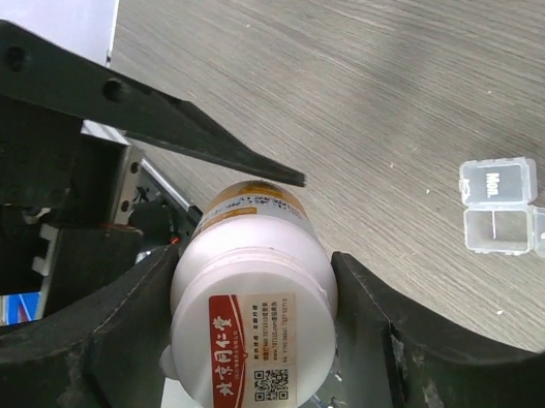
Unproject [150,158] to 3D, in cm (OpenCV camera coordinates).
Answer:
(-16.7, -6.2, 60.7)

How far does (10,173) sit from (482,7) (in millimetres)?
283

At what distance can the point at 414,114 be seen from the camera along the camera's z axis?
0.327 m

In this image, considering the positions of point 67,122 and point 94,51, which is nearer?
point 67,122

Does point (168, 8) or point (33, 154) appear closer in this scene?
point (33, 154)

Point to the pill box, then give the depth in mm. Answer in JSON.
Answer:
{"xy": [498, 230], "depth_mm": 289}

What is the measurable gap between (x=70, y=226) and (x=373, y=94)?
24.8 centimetres

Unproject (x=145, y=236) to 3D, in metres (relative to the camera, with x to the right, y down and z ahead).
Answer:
(-0.151, 0.038, 0.527)

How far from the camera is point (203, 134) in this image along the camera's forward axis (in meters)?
0.171

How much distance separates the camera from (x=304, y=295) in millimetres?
110

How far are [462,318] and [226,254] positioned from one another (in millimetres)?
264

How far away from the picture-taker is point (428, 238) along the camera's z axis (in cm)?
33.4

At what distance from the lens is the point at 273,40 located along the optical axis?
0.413 m

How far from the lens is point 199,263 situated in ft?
0.406

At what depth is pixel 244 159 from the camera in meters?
0.174

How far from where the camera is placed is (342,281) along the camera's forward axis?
0.124 meters

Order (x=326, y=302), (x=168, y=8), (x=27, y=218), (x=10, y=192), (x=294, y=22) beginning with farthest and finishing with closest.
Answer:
(x=168, y=8) > (x=294, y=22) > (x=27, y=218) > (x=10, y=192) > (x=326, y=302)

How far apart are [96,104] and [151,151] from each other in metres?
0.458
